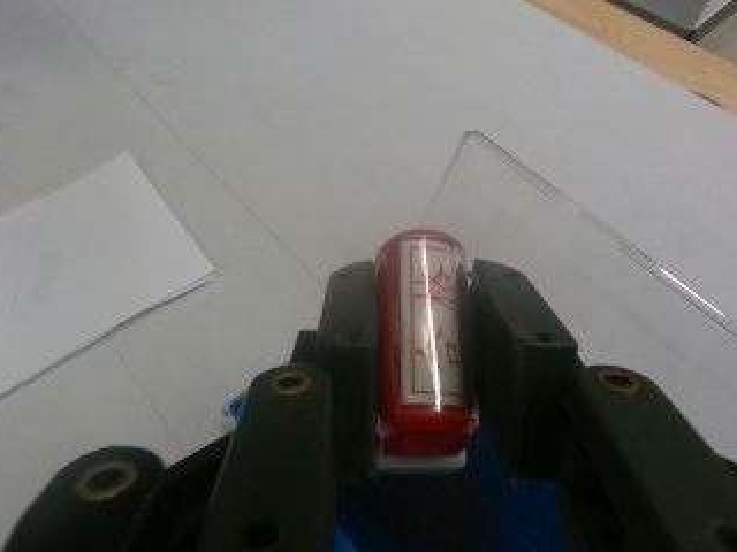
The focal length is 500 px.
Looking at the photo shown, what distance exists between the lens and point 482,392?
89 millimetres

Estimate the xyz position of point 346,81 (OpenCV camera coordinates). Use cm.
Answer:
(-1.5, -13.2, 33.9)

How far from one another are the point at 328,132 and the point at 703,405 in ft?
0.802

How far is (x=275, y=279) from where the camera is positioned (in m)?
0.247

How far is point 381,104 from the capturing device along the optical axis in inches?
12.85

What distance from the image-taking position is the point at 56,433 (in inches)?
7.97

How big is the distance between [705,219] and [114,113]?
359 millimetres

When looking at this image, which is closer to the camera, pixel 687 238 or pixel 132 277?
pixel 132 277

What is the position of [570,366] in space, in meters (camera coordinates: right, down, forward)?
(0.030, 0.013, 0.073)

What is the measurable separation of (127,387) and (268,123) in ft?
0.586

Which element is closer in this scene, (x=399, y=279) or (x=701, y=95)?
(x=399, y=279)

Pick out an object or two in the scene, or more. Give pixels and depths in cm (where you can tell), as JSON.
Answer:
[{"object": "small red cylinder", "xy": [422, 330], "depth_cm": 9.2}, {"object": "clear plastic sheet", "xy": [629, 300]}]

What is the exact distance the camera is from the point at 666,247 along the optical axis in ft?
0.868

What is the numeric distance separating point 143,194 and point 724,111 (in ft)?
1.233

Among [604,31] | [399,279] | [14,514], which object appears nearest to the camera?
[399,279]

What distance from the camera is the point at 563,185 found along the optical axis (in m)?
0.289

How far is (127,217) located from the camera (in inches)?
10.43

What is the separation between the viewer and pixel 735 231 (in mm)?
273
